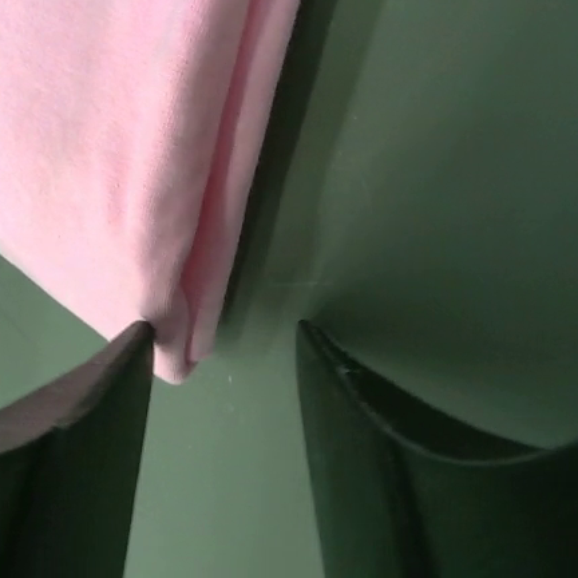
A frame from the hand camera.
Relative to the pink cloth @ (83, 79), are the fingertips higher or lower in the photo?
In the photo, the fingertips appear lower than the pink cloth @ (83, 79).
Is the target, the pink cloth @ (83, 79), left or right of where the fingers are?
Confirmed: left.
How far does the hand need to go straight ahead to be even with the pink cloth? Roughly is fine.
The pink cloth: 4cm.
